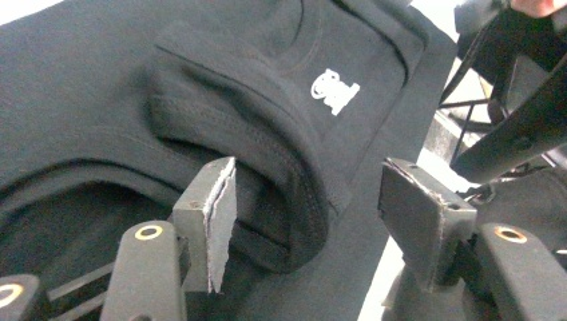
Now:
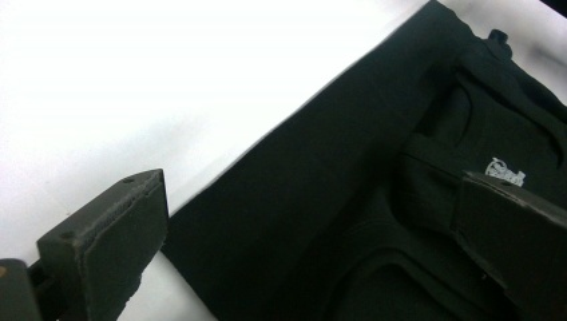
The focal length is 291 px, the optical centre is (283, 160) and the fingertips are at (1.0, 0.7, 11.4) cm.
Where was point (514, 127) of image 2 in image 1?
[355, 36]
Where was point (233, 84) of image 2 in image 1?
out of view
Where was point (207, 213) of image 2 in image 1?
out of view
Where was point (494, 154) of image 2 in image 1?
[327, 65]
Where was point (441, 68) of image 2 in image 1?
out of view
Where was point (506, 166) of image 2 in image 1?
[338, 78]
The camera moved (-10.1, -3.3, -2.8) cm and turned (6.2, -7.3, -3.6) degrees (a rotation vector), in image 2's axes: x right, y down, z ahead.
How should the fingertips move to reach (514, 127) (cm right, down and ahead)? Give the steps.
Same point in image 1: (355, 36)
Lens distortion: small
Corrected for the turn = (355, 36) rotated by (-6.2, 7.3, 3.6) degrees = (399, 73)
Shift in x = 399 - 514 = -115 px
Pixels from centre = 399 - 283 = 116 px
Depth = (focal length * move right - pixels from centre * move ahead) / shift = (291 * (-10.1) - 116 * (-2.8)) / (-115) = (-2939.1 - (-324.8)) / (-115) = -2614.3 / (-115) = 22.7 cm
Right of the camera: about 18.2 cm
Down from the camera: about -2.6 cm
From the fingertips = (right, down, depth) - fingertips = (18.2, -2.6, 22.7) - (1.0, 0.7, 11.4) = (17.2, -3.3, 11.3) cm
If I closed now, would that point be between the fingertips? no
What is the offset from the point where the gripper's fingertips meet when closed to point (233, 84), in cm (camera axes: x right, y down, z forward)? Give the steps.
Same point in image 1: out of view, so can't triangulate
Estimated depth: about 19.6 cm
Right of the camera = (x - centre x) * depth / focal length = (233 - 283) * 19.6 / 291 = -3.4 cm
Down from the camera = (y - centre y) * depth / focal length = (84 - 160) * 19.6 / 291 = -5.1 cm
From the fingertips = (right, down, depth) - fingertips = (-3.4, -5.1, 19.6) - (1.0, 0.7, 11.4) = (-4.4, -5.8, 8.2) cm
If I closed now, would that point be between the fingertips? no
